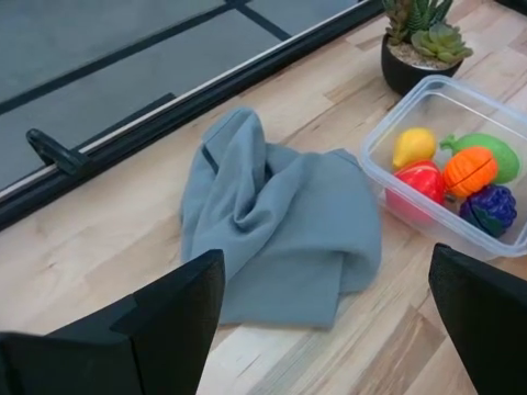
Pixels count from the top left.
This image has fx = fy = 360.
Is the statement 'the purple fruit seen at column 488, row 209 is to the right of the gripper, as the camera sees it' false or true?
True

To tow the purple fruit seen at column 488, row 209 toward the nearer side edge of the picture, do you pull it right?
Yes

